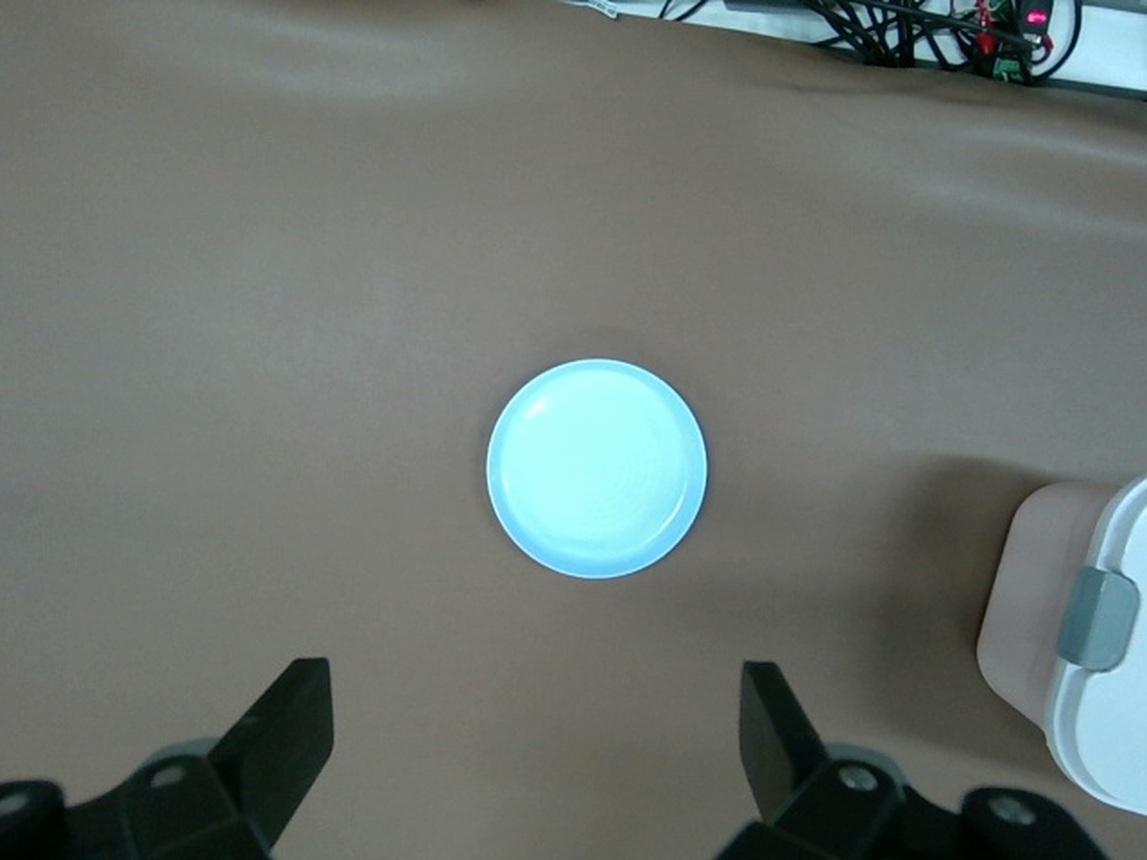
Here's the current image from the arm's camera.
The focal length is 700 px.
The width across the light blue plate works out to 18.6 cm.
The depth of the light blue plate is 60.2 cm.
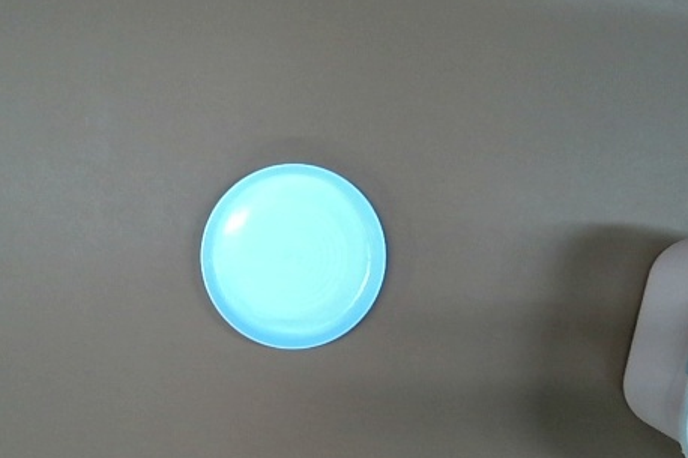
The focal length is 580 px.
The depth of the light blue plate is 59.7 cm.
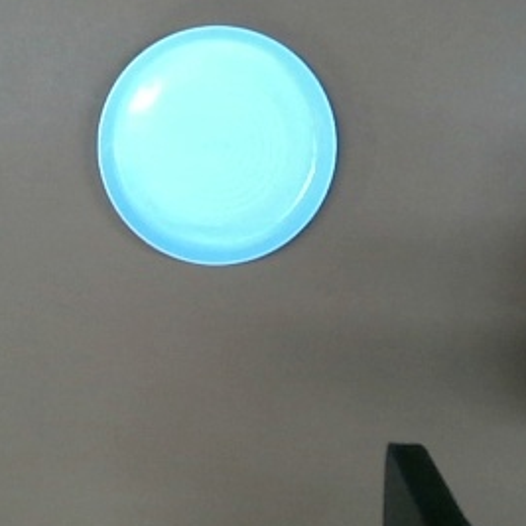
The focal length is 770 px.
The depth of the light blue plate is 60.8 cm.
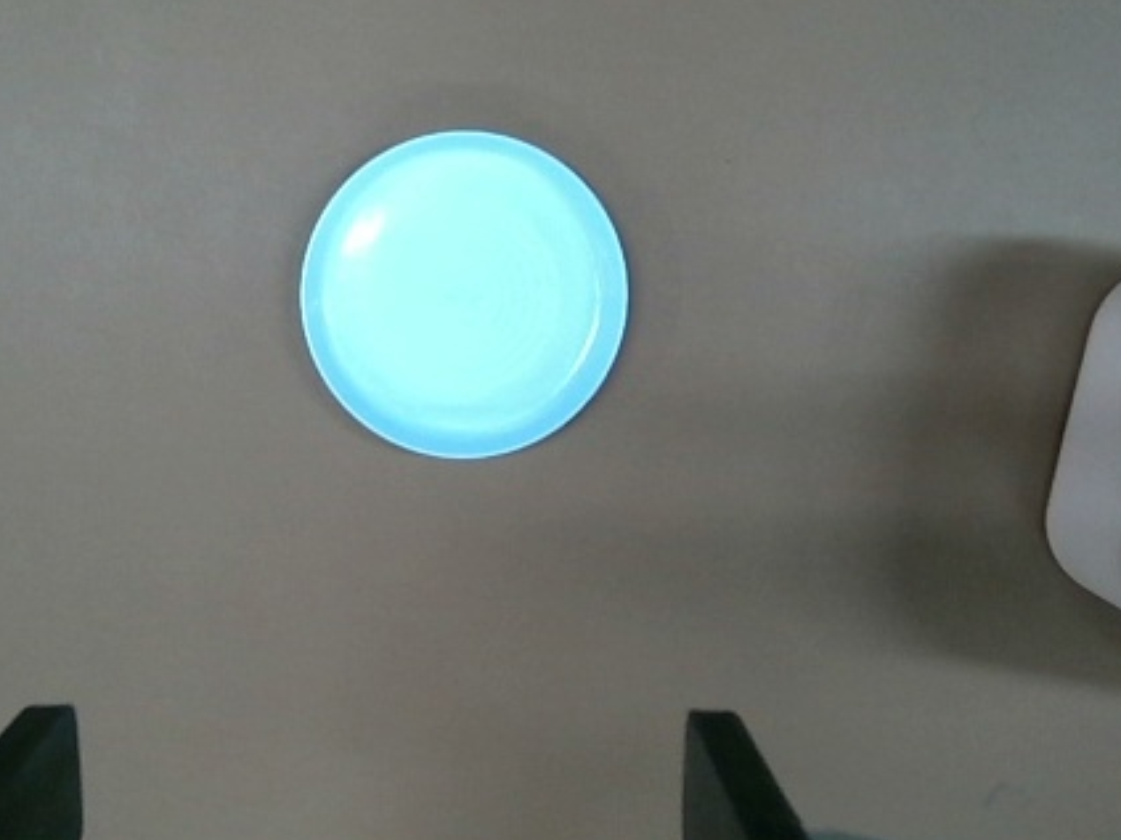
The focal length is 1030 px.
The depth of the light blue plate is 59.7 cm.
